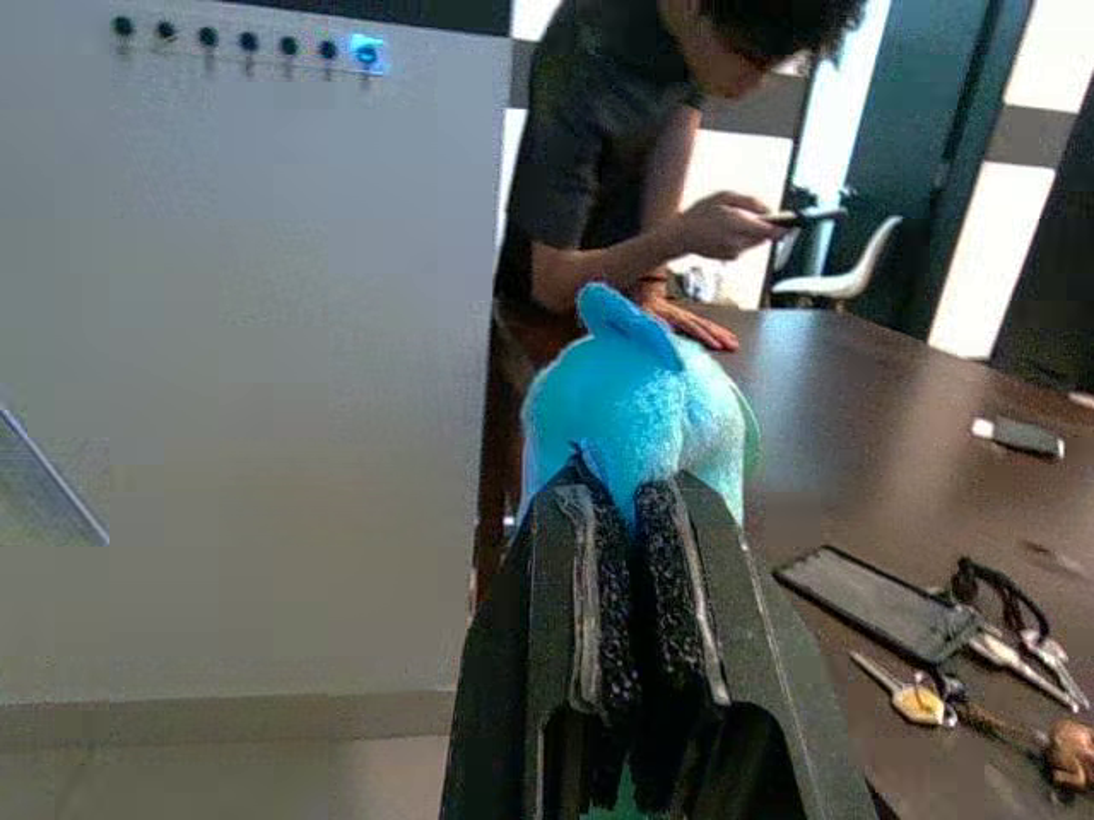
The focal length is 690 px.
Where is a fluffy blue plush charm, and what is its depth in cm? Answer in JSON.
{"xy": [636, 402], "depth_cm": 10.1}
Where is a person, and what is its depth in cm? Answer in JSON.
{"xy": [633, 154], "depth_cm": 101.1}
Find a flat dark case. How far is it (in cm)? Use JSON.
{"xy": [872, 603], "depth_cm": 41.4}
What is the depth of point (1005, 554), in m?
0.505
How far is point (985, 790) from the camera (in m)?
0.292
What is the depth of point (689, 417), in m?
0.105
